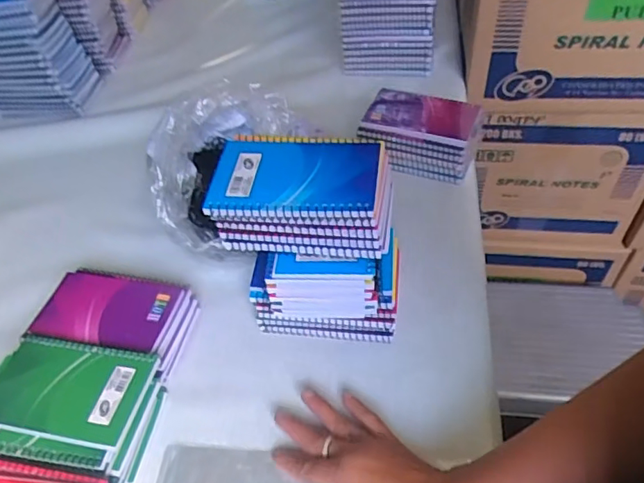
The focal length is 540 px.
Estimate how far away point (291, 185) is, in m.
0.42
